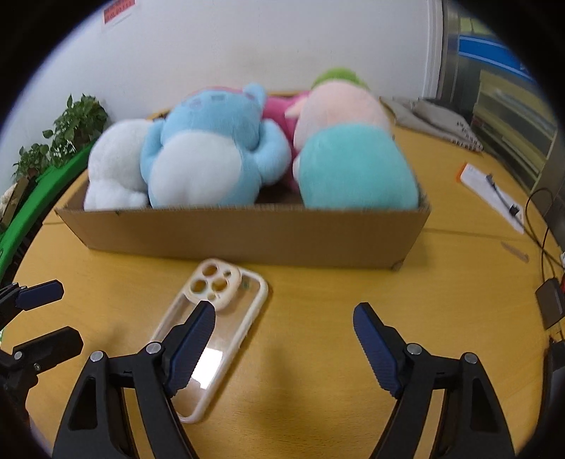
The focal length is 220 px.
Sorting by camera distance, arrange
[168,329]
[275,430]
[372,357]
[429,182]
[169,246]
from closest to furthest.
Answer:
[372,357] < [275,430] < [168,329] < [169,246] < [429,182]

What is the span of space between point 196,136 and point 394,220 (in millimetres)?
194

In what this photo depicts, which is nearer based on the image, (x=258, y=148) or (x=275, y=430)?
(x=275, y=430)

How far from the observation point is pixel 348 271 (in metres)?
0.21

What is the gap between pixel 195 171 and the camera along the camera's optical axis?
0.589ft

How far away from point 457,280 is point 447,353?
0.09 m

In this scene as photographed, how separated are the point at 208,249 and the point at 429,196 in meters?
0.33

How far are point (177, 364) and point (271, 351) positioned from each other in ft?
0.38

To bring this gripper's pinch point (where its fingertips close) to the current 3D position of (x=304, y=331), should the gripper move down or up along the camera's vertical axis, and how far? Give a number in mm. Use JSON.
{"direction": "down", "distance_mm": 40}

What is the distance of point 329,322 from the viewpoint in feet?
0.59

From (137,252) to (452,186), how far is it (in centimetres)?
51.6

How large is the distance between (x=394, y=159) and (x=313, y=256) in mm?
112

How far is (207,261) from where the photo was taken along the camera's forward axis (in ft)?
0.70

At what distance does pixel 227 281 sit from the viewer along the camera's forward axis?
20.1 cm

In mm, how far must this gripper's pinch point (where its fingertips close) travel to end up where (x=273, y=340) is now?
66

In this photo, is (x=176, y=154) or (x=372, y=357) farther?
(x=176, y=154)

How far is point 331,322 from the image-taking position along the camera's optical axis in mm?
182

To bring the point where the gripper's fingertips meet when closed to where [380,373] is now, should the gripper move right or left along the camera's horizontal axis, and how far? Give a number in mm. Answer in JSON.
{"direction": "right", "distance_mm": 40}

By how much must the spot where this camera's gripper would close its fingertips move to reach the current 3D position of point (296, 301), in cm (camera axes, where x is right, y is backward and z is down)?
(0.9, -6.7, 1.7)

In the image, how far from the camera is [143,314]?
0.19 metres

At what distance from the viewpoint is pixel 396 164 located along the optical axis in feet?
0.47

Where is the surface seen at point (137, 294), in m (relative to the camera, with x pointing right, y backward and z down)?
(-0.170, -0.202, 0.058)

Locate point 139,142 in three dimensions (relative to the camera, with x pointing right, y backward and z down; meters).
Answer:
(-0.191, -0.214, -0.133)

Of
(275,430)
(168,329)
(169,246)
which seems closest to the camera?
(275,430)

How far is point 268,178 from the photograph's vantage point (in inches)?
8.94

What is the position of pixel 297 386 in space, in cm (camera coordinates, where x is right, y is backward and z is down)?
(0.9, -14.8, 11.5)

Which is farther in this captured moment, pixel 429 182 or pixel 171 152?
pixel 429 182
